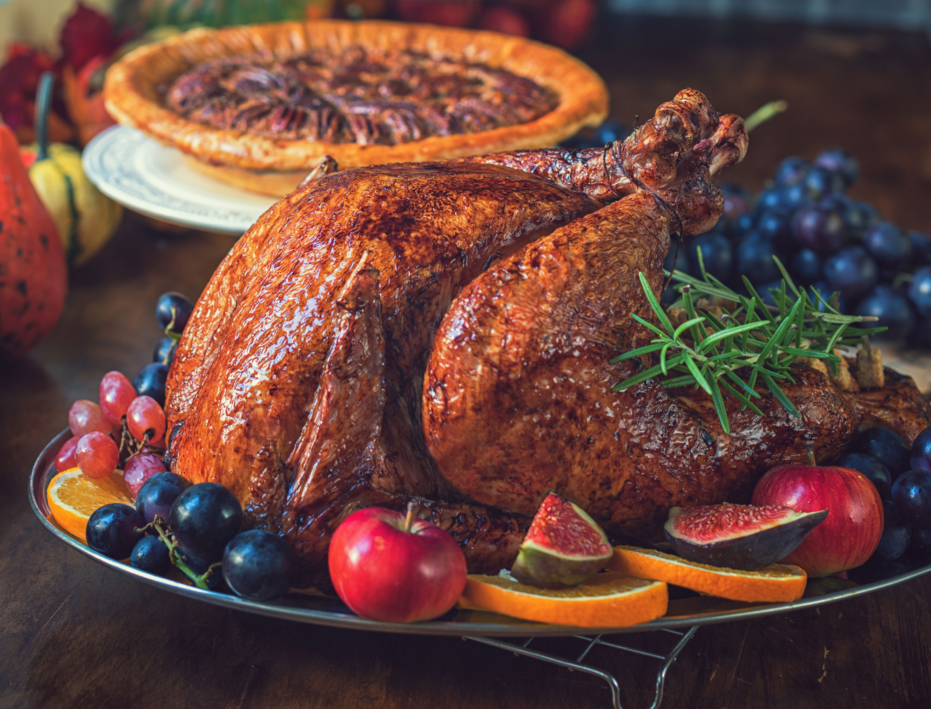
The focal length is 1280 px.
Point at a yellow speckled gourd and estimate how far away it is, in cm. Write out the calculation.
Location: (70, 196)
Opposite edges: (37, 107), (98, 248)
Size in pixels = √((98 − 37)² + (248 − 107)²) = 154 px
True size ≈ 8.2 cm
Depth = focal length × true size / size in pixels = 1280 × 8.2 / 154 = 68.2 cm
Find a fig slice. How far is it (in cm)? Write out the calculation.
Location: (739, 534)
Opposite edges: (666, 536), (826, 515)
Size in pixels = √((826 − 666)² + (536 − 515)²) = 161 px
True size ≈ 5.2 cm
Depth = focal length × true size / size in pixels = 1280 × 5.2 / 161 = 41.3 cm
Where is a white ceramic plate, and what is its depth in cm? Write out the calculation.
Location: (166, 183)
Opposite edges: (84, 148), (254, 220)
Size in pixels = √((254 − 84)² + (220 − 148)²) = 185 px
True size ≈ 9.2 cm
Depth = focal length × true size / size in pixels = 1280 × 9.2 / 185 = 63.7 cm
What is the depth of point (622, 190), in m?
0.472
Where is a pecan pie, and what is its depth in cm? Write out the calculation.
Location: (346, 95)
Opposite edges: (108, 98), (603, 91)
Size in pixels = √((603 − 108)² + (98 − 91)²) = 495 px
True size ≈ 26.7 cm
Depth = focal length × true size / size in pixels = 1280 × 26.7 / 495 = 69.0 cm
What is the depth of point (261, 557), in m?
0.402
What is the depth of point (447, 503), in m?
0.434
